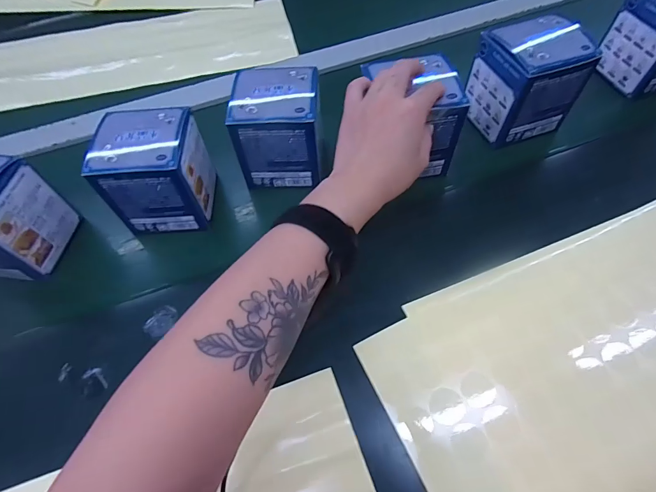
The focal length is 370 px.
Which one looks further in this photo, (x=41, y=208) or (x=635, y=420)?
(x=41, y=208)

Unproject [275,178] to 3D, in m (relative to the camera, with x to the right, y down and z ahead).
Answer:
(-0.056, -0.072, 0.391)

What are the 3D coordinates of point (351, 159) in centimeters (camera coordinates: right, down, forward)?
(1.7, -6.6, 28.0)

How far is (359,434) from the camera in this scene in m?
0.270

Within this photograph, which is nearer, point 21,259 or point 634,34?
point 21,259

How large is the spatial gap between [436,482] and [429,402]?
5.1 centimetres

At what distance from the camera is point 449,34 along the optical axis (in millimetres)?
524

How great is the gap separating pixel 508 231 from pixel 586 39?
216mm

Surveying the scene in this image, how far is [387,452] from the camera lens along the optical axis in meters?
0.263

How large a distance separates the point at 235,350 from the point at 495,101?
37.4cm

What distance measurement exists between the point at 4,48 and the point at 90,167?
1.469ft

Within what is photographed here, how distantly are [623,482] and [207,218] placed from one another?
386 mm

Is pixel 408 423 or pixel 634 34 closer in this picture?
pixel 408 423

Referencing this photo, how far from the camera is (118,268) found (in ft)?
1.453

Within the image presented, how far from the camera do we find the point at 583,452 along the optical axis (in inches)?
10.13

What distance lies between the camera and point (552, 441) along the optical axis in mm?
260

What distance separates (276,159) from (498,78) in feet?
0.787

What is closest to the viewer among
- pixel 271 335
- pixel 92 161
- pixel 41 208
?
pixel 271 335

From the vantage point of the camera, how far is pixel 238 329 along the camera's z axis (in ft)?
0.554

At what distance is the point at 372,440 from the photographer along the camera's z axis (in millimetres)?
267

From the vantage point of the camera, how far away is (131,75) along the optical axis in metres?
0.514

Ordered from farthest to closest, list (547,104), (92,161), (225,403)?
(547,104) > (92,161) > (225,403)

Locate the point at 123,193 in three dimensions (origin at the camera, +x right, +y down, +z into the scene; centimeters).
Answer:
(-18.5, -4.7, 32.6)
